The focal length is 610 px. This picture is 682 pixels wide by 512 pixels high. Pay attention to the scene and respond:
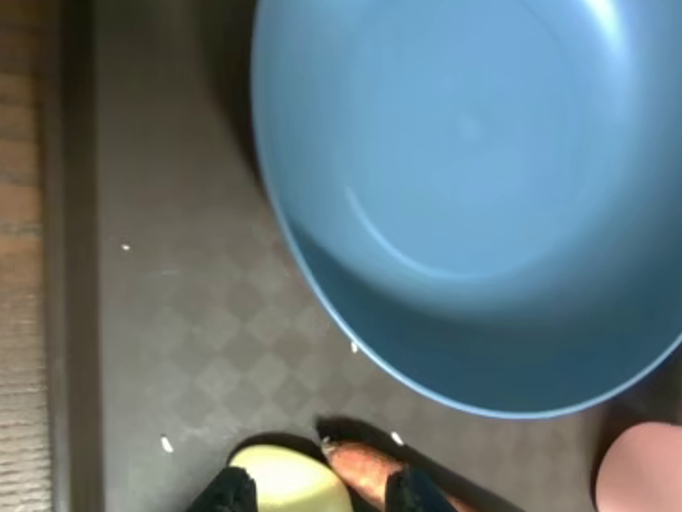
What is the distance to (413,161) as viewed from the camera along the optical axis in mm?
232

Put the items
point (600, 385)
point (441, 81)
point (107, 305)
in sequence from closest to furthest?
1. point (107, 305)
2. point (600, 385)
3. point (441, 81)

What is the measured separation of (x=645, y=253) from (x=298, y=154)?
5.92 inches

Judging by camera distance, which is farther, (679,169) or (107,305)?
(679,169)

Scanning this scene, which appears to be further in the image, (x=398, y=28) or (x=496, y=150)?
(x=496, y=150)

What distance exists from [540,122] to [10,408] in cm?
22.3

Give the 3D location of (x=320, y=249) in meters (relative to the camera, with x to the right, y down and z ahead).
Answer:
(-0.007, -0.002, 0.202)

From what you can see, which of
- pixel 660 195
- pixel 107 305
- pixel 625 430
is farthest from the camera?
pixel 625 430

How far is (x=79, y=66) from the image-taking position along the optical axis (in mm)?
185

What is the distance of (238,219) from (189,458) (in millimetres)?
83

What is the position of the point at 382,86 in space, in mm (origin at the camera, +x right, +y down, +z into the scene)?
(15, -61, 225)

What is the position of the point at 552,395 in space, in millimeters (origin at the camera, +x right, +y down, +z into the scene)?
(73, 48, 210)

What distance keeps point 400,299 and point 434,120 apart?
70 millimetres

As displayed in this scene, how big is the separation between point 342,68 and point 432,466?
0.515ft

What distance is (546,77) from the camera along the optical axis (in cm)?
25.5

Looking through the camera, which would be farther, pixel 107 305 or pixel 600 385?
pixel 600 385

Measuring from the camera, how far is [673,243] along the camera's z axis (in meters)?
0.248

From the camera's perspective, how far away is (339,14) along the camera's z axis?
0.691 ft

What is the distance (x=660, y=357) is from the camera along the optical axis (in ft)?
0.727

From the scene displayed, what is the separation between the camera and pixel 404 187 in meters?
0.231

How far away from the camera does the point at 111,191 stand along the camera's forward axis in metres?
0.189

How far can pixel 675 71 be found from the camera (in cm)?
25.2

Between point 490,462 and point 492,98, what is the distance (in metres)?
0.150
